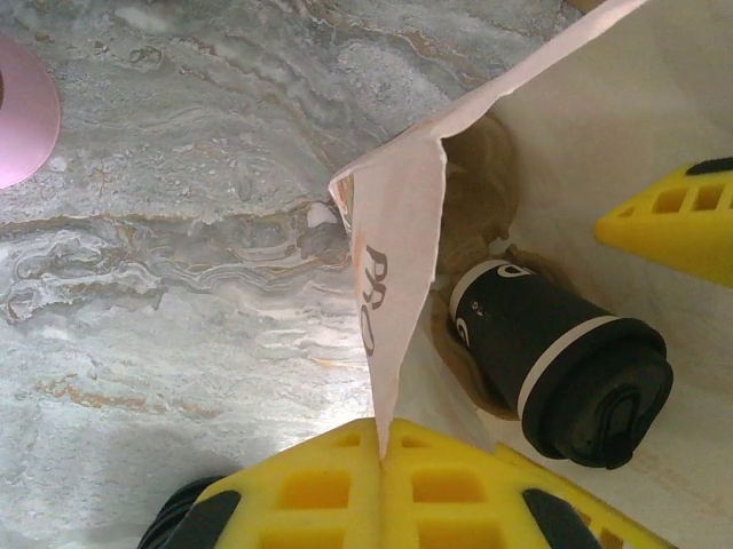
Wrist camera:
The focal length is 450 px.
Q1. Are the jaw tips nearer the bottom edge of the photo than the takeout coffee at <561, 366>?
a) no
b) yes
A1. b) yes

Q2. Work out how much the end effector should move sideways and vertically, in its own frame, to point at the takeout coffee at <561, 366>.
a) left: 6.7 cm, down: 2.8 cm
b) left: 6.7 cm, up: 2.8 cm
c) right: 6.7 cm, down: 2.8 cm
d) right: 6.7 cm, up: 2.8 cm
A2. c) right: 6.7 cm, down: 2.8 cm

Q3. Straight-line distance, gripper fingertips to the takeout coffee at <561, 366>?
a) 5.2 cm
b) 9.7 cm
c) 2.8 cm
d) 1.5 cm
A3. b) 9.7 cm

